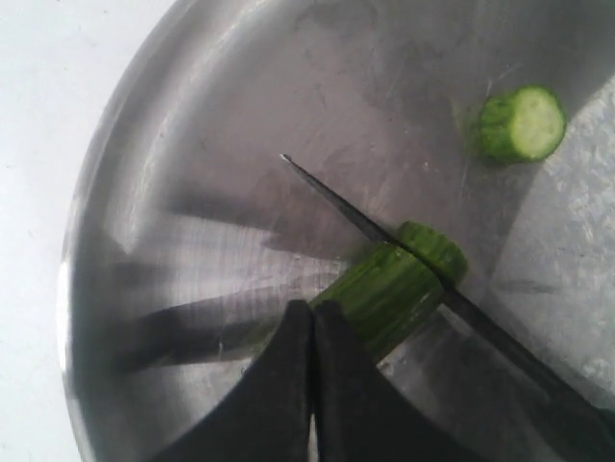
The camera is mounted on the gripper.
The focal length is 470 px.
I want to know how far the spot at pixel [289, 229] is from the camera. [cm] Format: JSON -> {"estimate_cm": 15.0}
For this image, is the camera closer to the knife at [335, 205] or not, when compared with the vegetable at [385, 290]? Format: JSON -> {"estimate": false}
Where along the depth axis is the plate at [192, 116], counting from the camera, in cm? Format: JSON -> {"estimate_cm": 14.7}
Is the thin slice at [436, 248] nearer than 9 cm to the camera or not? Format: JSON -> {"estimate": false}
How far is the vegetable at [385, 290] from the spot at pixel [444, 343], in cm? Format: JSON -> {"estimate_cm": 4.6}
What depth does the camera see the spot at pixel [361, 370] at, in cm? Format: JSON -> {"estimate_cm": 8.3}
